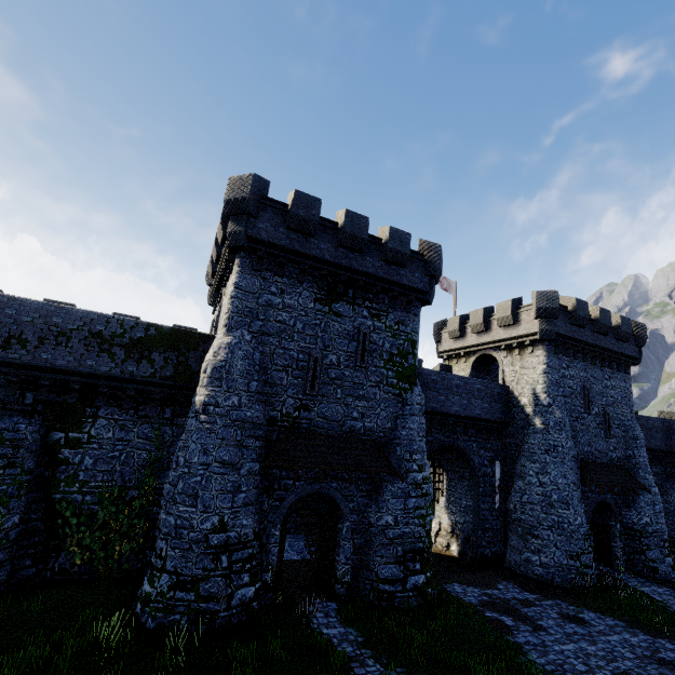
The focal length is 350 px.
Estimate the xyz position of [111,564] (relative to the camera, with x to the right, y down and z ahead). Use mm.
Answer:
(-8932, 8967, 13675)

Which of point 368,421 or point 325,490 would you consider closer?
point 325,490

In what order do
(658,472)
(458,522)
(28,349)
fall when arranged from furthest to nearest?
1. (658,472)
2. (458,522)
3. (28,349)

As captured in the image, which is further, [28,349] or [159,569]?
[28,349]

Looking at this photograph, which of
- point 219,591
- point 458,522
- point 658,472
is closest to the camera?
point 219,591

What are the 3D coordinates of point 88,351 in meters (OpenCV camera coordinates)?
(-10.30, 0.56, 14.29)

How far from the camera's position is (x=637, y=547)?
2216 centimetres

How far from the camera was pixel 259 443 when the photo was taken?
13.7 meters

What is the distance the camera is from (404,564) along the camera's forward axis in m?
15.0

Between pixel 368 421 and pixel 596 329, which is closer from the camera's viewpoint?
pixel 368 421

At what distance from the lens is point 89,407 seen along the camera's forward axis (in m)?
14.4

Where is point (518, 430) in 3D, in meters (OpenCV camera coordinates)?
(12.16, 6.19, 23.09)

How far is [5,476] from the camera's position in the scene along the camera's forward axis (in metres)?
12.1

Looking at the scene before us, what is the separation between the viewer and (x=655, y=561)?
21829mm

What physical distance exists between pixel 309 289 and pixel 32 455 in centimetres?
1250

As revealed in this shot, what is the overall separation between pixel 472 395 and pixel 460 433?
102 inches

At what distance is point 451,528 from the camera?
23.2 m

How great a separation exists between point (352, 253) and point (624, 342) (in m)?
22.9

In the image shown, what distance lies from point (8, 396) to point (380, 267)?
16539 millimetres

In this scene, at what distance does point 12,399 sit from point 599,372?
33.2 m

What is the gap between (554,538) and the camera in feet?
63.1

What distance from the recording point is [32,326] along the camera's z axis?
13684mm

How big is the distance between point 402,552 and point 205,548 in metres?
8.34
